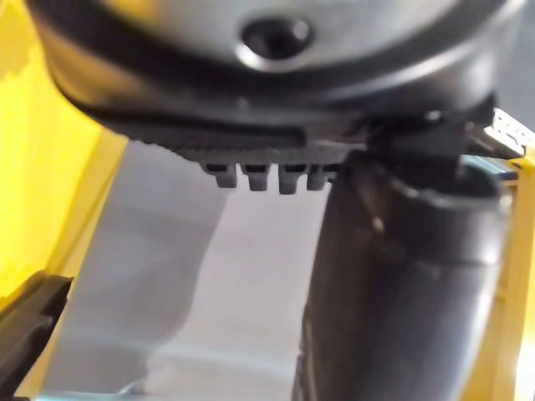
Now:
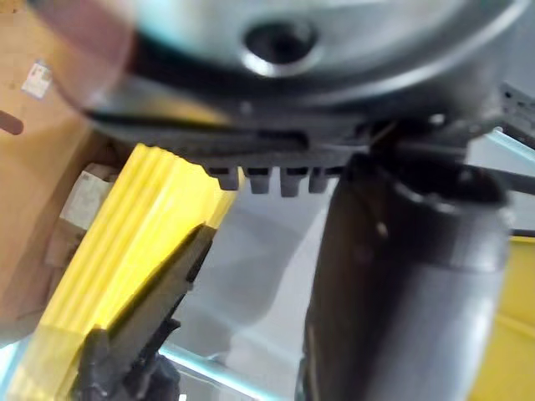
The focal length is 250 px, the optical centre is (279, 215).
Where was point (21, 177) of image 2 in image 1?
out of view
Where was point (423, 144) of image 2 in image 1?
on the gripper
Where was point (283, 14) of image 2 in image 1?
moved
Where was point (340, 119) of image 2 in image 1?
on the gripper
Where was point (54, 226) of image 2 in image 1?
out of view
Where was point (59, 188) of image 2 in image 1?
out of view
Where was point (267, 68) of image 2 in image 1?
moved
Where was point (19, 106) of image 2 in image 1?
out of view
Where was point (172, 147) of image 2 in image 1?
on the gripper
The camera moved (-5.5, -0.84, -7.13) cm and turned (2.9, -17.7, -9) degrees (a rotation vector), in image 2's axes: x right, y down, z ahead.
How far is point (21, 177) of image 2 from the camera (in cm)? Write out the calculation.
Match in image 1: out of view, so can't triangulate
Estimated depth ≈ 41.1 cm
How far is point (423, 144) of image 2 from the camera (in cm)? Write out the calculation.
Match in image 1: it moves with the camera, so can't triangulate
Estimated depth ≈ 4.9 cm
